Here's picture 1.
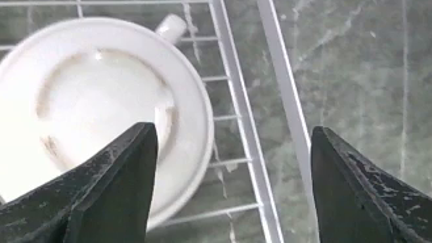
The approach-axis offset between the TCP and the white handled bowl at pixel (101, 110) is 5.0 centimeters.
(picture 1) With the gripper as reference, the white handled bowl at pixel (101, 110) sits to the left.
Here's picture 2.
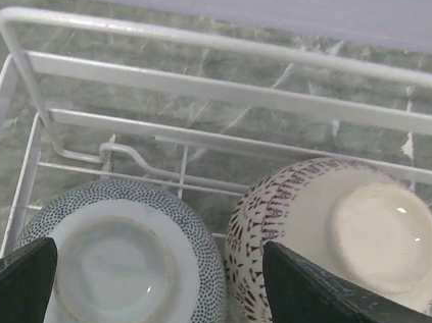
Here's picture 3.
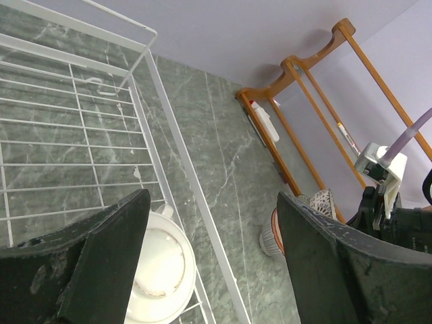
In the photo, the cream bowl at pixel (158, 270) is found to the left of the gripper.
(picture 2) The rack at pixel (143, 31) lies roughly 8.2 centimeters from the fingertips.
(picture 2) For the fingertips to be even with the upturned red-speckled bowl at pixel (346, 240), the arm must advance 1.5 centimeters.
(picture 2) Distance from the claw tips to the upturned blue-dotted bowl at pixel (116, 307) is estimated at 3.0 centimeters.
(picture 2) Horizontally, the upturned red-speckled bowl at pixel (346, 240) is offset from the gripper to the right.
